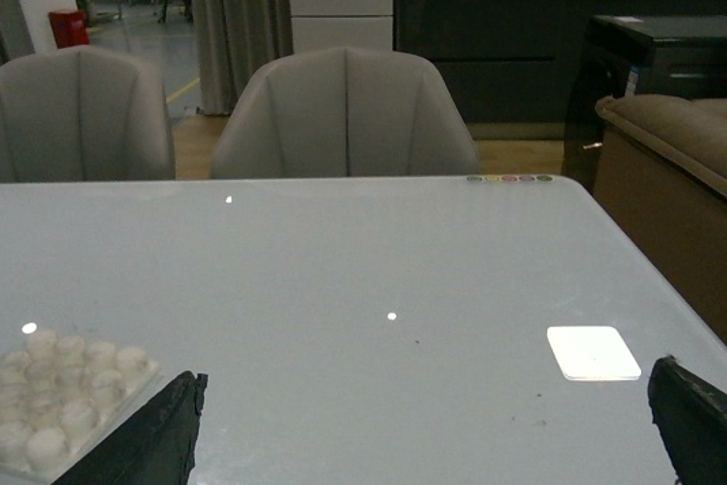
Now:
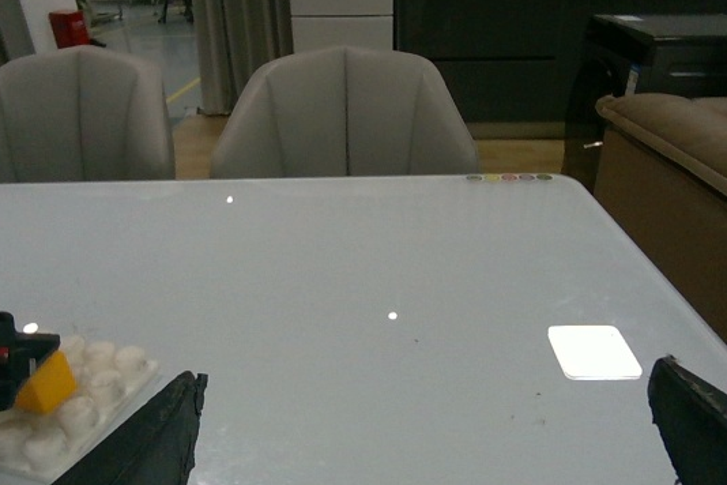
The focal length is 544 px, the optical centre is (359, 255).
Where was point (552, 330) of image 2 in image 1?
[551, 331]
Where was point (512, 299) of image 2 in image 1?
[512, 300]
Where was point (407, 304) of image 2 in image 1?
[407, 305]
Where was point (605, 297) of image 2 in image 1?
[605, 298]
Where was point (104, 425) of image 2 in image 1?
[104, 426]
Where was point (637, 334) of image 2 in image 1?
[637, 335]
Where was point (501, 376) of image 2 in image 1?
[501, 377]
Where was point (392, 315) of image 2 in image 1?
[392, 316]
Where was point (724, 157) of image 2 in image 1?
[724, 158]
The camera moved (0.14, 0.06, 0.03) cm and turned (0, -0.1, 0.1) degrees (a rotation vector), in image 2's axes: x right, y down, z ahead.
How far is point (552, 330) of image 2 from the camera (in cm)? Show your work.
Same point in image 1: (551, 331)
Lens distortion: small
With the camera's turn undone = (551, 331) rotated by (0, 0.1, -0.1) degrees = (552, 331)
Shift in y = 331 - 330 = 1 px, too small to triangulate
Depth: about 53.9 cm
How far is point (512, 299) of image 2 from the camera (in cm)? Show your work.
Same point in image 1: (512, 300)
Lens distortion: small
With the camera's turn undone = (512, 300) rotated by (0, 0.1, -0.1) degrees = (513, 300)
Shift in x = 513 - 512 = 1 px, too small to triangulate
Depth: about 58.7 cm
